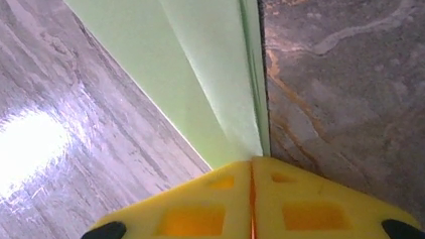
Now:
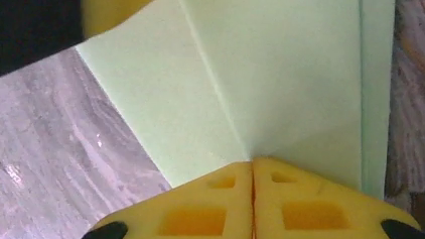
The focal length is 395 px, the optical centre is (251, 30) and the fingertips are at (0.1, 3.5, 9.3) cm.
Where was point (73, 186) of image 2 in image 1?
[5, 53]
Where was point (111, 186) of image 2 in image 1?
[34, 36]
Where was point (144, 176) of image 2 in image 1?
[59, 11]
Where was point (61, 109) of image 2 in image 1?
out of view
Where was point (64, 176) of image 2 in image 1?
out of view
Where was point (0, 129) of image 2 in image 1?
out of view
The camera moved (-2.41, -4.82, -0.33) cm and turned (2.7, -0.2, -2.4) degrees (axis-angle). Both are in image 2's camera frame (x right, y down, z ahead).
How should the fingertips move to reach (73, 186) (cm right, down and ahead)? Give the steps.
In image 1: (5, 53)
Lens distortion: small
With the camera's turn undone = (5, 53) rotated by (-2.7, 0.2, 2.4) degrees = (5, 61)
Shift in y = 61 - 186 = -125 px
Pixels from centre = 61 - 30 = 31 px
Depth = (focal length * move down - pixels from centre * move ahead) / shift = (395 * (-4.82) - 31 * (-0.33)) / (-125) = (-1903.9 - (-10.23)) / (-125) = -1893.67 / (-125) = 15.1 cm
Right of the camera = (x - centre x) * depth / focal length = (73 - 251) * 15.1 / 395 = -6.8 cm
Down from the camera = (y - centre y) * depth / focal length = (186 - 30) * 15.1 / 395 = 6.0 cm
From the fingertips = (right, down, depth) - fingertips = (-6.8, 6.0, 15.1) - (0.1, 3.5, 9.3) = (-6.9, 2.5, 5.8) cm
Between the fingers? no
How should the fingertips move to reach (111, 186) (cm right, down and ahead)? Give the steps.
In image 1: (34, 36)
Lens distortion: small
With the camera's turn undone = (34, 36) rotated by (-2.7, 0.2, 2.4) degrees = (35, 46)
Shift in y = 46 - 186 = -140 px
Pixels from centre = 46 - 30 = 16 px
Depth = (focal length * move down - pixels from centre * move ahead) / shift = (395 * (-4.82) - 16 * (-0.33)) / (-140) = (-1903.9 - (-5.28)) / (-140) = -1898.62 / (-140) = 13.6 cm
Right of the camera = (x - centre x) * depth / focal length = (111 - 251) * 13.6 / 395 = -4.8 cm
Down from the camera = (y - centre y) * depth / focal length = (186 - 30) * 13.6 / 395 = 5.4 cm
From the fingertips = (right, down, depth) - fingertips = (-4.8, 5.4, 13.6) - (0.1, 3.5, 9.3) = (-4.9, 1.9, 4.3) cm
Between the fingers? no
